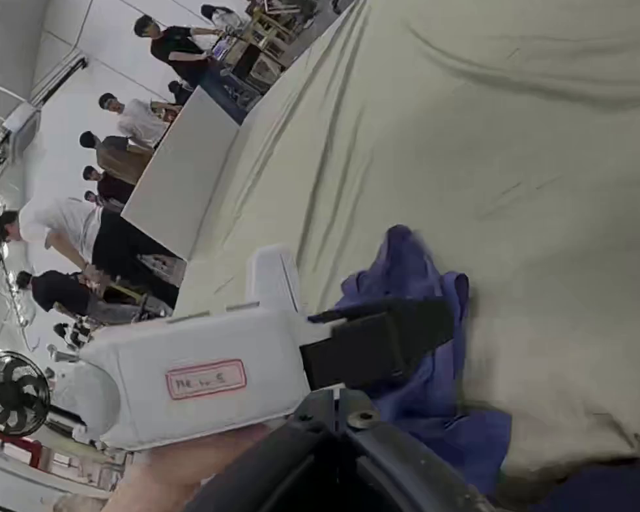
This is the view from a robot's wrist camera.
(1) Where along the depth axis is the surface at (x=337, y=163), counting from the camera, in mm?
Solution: Approximately 651 mm
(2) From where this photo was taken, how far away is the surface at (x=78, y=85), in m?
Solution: Approximately 7.575 m
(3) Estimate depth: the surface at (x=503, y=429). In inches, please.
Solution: Approximately 9.1 in
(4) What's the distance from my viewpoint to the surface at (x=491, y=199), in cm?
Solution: Approximately 33.9 cm
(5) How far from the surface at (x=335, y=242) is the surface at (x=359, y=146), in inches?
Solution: Approximately 7.4 in
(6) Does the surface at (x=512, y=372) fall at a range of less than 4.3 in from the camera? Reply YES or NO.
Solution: NO
